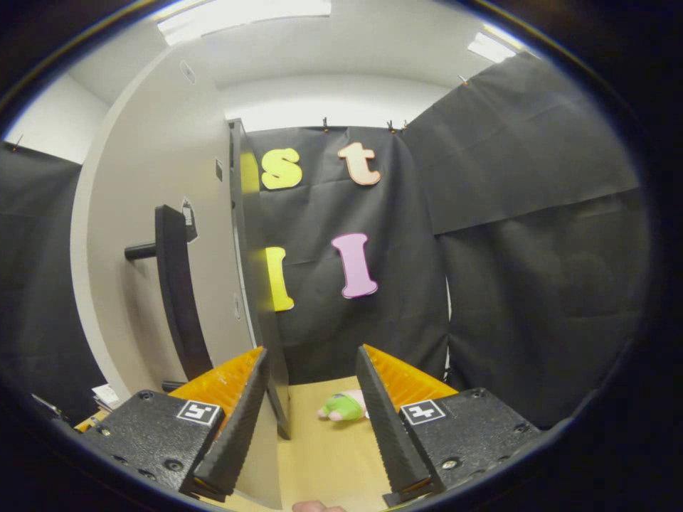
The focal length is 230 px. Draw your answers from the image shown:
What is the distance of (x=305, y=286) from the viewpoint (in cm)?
92.2

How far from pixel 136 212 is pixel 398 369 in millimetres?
228

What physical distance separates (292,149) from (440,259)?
2.955 ft

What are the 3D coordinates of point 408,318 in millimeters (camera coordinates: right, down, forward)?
(297, 303, 935)

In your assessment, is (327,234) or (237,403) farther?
(327,234)

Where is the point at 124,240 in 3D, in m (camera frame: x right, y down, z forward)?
(-0.158, -0.015, 0.110)

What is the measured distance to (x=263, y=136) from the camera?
96.8 cm

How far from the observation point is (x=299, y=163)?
3.190 ft

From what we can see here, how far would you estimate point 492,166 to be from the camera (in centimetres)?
62.6

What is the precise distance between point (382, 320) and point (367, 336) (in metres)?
0.099

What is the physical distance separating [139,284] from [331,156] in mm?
1039

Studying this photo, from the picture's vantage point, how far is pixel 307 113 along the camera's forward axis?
102.3 centimetres

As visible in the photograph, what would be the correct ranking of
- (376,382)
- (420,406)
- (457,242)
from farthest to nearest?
(457,242)
(376,382)
(420,406)

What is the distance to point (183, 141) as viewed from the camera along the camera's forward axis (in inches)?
7.96

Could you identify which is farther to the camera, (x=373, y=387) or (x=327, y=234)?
(x=327, y=234)

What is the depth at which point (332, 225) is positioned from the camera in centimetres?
95.4

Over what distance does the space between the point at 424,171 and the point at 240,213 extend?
2.861 ft

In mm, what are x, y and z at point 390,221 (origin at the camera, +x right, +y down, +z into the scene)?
(217, -169, 967)

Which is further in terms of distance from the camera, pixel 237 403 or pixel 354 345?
pixel 354 345

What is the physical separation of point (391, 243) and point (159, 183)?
0.888m

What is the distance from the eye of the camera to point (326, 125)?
100.9 centimetres

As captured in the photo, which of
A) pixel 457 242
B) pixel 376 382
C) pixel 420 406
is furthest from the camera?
pixel 457 242

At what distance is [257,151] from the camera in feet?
3.136
